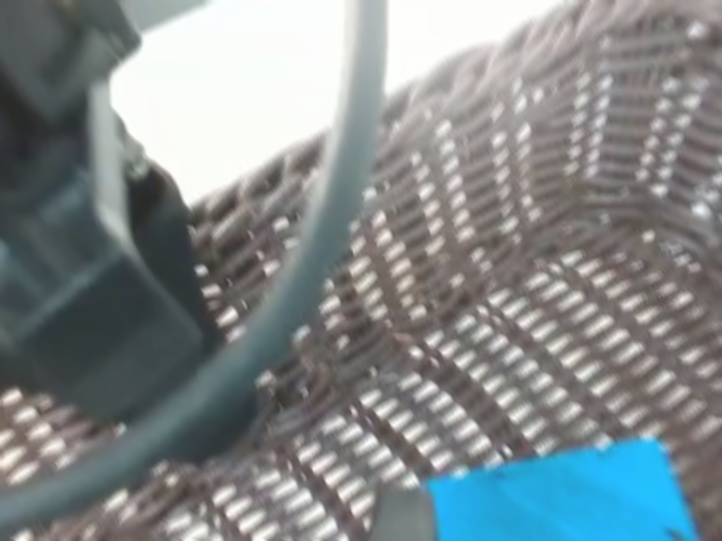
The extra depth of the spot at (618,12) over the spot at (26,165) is 0.097 metres.
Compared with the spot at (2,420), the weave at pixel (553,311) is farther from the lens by 0.077 metres.
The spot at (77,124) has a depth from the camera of 0.184 metres.
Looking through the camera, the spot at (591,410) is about 0.279 metres away.
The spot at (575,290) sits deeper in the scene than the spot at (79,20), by 0.114 metres.
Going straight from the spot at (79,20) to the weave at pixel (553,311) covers 0.169 metres.
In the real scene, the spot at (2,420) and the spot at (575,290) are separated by 0.171 metres, point to point.
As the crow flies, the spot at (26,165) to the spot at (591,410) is 0.173 metres.
